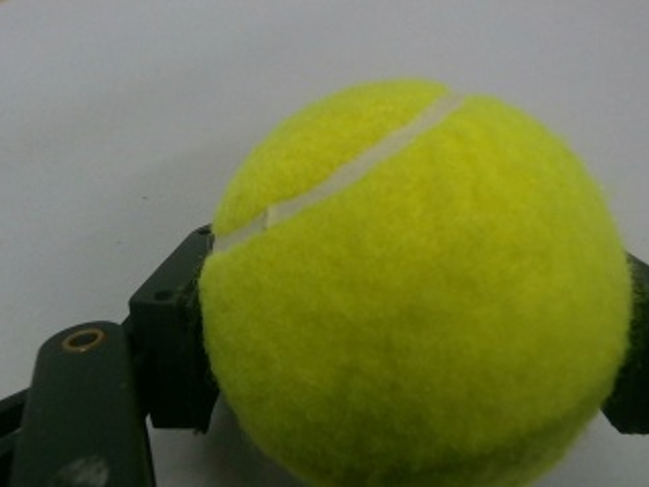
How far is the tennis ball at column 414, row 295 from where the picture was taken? Roughly 3.8 centimeters from the viewpoint.
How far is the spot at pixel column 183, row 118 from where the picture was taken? Roughly 12.8 centimeters from the viewpoint.
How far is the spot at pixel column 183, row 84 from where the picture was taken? Roughly 13.2 centimeters from the viewpoint.
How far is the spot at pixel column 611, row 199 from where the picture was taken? Roughly 12.6 centimeters from the viewpoint.
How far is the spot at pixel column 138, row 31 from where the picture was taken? Roughly 13.8 centimeters from the viewpoint.
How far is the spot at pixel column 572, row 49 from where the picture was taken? Roughly 14.7 centimeters from the viewpoint.
